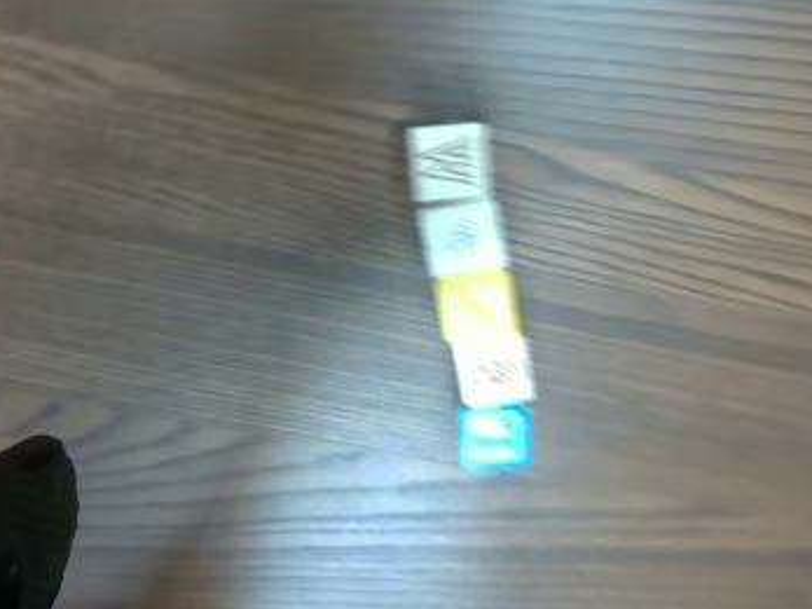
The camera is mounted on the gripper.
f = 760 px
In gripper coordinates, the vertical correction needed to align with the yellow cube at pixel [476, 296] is 97 mm down.
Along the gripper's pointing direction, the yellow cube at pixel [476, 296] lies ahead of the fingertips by 196 mm.
